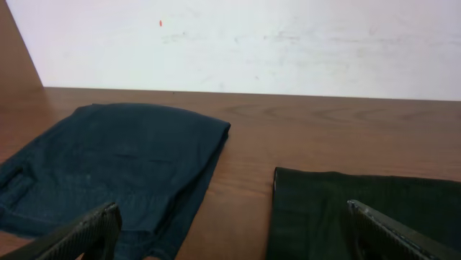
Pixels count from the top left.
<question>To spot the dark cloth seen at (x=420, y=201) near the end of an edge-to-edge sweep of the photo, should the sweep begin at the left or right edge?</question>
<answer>left</answer>
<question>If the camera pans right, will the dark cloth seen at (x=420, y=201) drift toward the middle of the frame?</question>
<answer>yes</answer>
